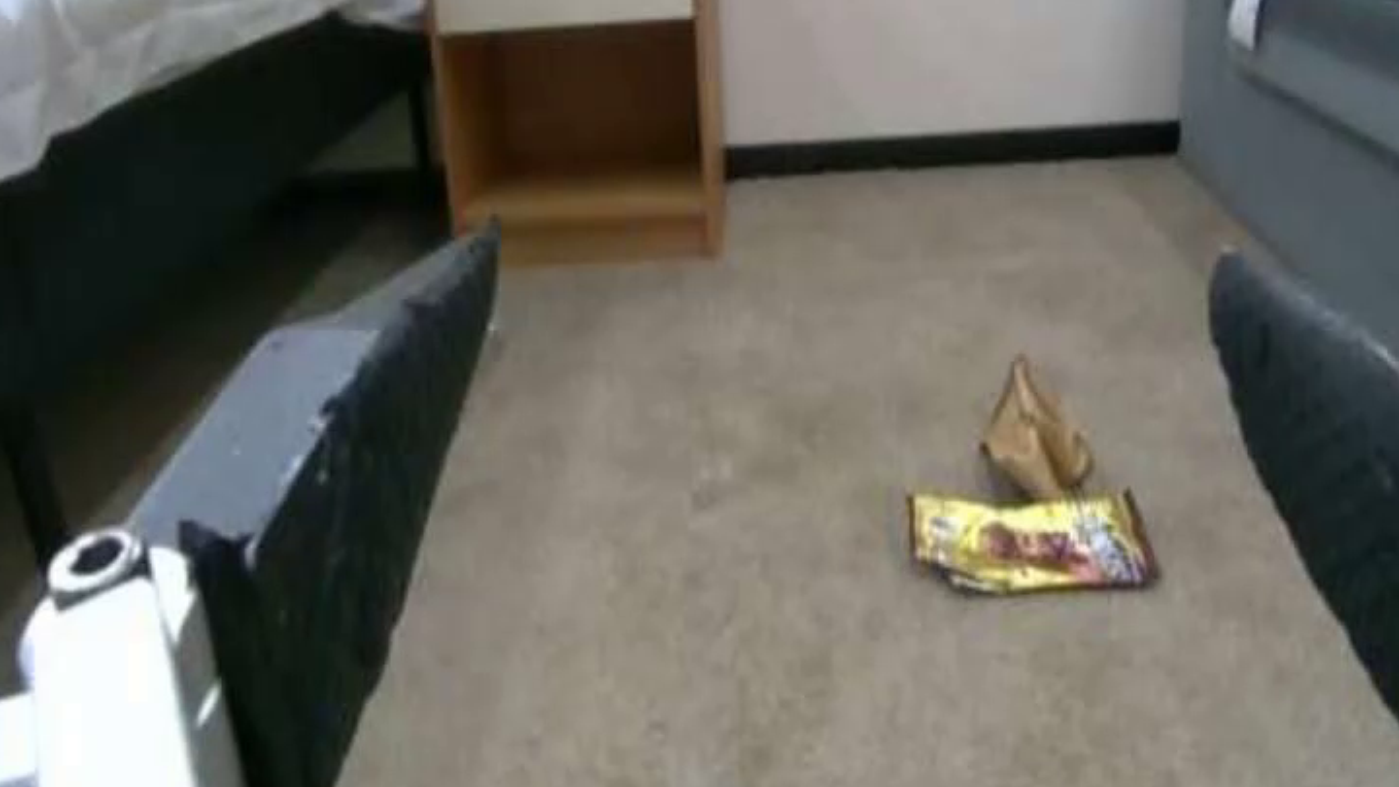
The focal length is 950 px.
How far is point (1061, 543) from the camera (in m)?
0.843
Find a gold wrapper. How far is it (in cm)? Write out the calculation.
Pixel: (1075, 543)
Endpoints: (912, 546), (1147, 541)
Span in pixels = √((1147 - 912)² + (546 - 541)²) = 235 px
Actual span ≈ 20.5 cm
Depth = focal length × actual span / span in pixels = 950 × 20.5 / 235 = 82.9 cm
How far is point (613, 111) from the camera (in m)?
1.705
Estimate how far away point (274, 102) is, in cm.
112.4
